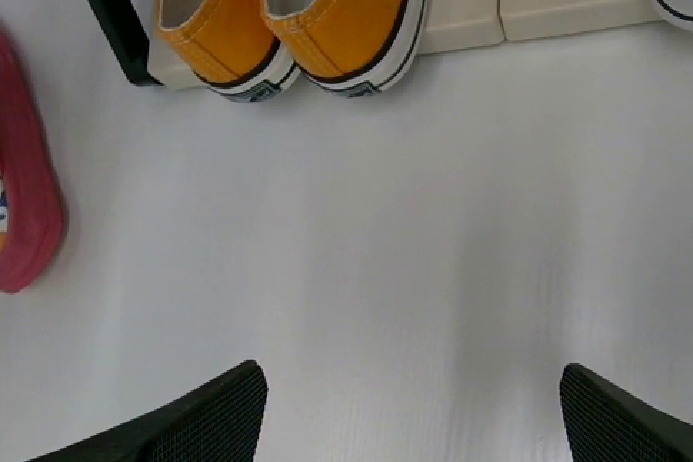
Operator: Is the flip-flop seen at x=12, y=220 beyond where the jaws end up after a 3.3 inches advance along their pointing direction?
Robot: yes
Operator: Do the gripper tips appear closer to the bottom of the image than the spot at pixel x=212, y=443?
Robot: No.
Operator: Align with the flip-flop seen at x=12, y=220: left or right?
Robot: The flip-flop seen at x=12, y=220? left.
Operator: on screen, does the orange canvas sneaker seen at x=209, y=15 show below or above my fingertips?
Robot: The orange canvas sneaker seen at x=209, y=15 appears above the fingertips in the picture.
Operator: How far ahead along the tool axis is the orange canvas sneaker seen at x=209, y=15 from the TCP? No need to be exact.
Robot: I'd say 8 inches.
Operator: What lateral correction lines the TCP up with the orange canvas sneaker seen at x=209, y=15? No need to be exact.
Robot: Roughly 4 inches left.
